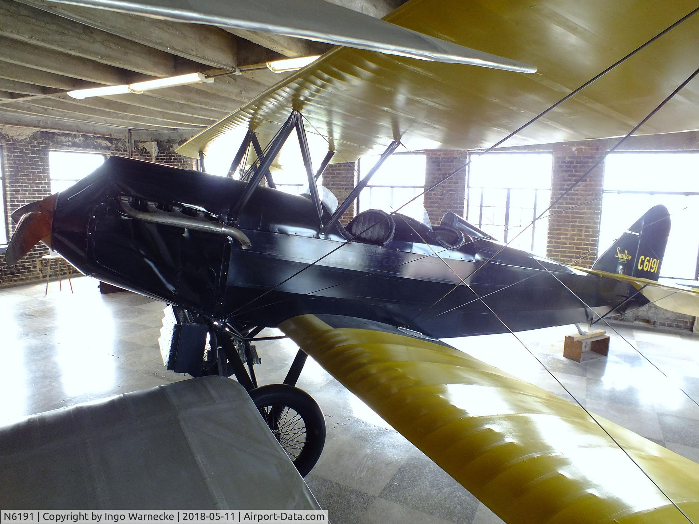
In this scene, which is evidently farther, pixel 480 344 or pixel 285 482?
pixel 480 344

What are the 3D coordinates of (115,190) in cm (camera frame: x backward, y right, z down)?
(-222, -129, -39)

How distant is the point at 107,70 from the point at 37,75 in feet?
2.48

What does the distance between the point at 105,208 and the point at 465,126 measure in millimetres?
2243

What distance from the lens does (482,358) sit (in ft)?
14.6

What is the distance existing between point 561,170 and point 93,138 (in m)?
9.29

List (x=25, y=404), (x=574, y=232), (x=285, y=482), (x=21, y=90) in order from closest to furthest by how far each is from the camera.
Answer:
(x=285, y=482) < (x=25, y=404) < (x=21, y=90) < (x=574, y=232)

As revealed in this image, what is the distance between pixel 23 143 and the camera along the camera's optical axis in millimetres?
7734

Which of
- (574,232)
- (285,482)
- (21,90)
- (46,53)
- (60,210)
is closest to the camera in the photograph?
(285,482)

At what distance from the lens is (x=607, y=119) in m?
2.27

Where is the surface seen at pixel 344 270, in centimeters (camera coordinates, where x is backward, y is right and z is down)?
(-275, -3, 6)

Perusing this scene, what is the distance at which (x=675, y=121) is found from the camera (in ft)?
7.23

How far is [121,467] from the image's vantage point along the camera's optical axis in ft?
3.73

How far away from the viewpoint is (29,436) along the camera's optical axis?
123 centimetres

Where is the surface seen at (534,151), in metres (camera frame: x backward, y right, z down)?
(-6.66, 3.07, -1.84)

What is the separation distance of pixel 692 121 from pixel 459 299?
1770 mm

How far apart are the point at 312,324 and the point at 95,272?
4.22 ft

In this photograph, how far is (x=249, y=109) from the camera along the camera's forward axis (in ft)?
9.16

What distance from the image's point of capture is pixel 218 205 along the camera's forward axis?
8.02ft

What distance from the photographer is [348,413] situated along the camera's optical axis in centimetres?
314

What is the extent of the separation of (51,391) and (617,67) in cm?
431

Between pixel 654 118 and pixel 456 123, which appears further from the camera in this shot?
pixel 456 123

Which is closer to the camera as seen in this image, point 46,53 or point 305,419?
point 305,419
